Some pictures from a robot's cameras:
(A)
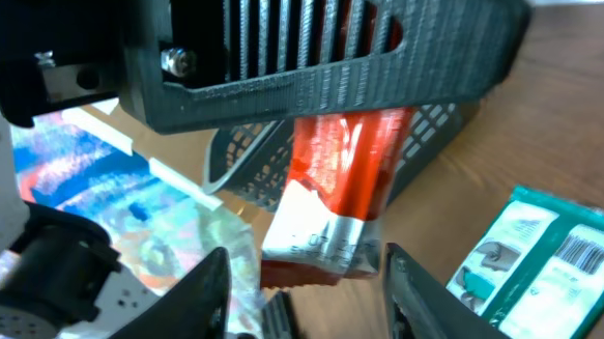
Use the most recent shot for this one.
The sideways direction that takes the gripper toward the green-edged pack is right.
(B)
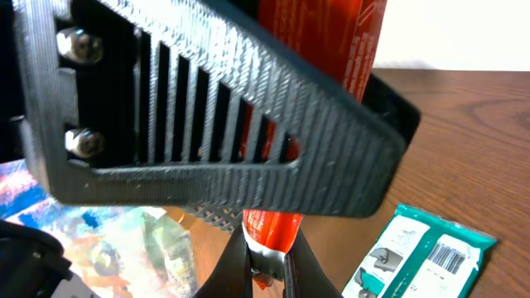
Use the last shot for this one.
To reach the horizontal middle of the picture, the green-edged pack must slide left.
